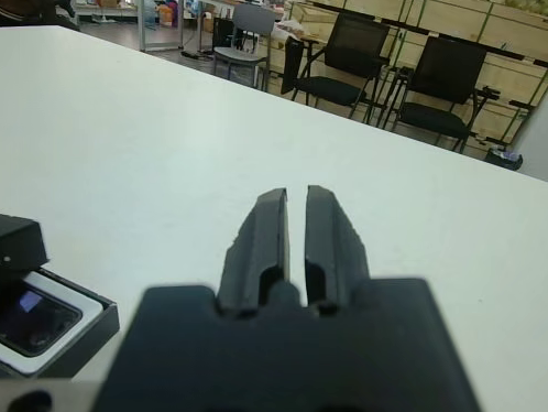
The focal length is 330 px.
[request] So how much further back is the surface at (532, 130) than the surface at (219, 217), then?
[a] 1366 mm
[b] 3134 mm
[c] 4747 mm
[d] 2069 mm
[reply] [d] 2069 mm
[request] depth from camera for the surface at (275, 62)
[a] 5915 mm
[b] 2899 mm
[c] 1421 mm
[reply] [b] 2899 mm
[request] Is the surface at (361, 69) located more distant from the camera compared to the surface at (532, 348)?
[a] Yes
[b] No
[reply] [a] Yes
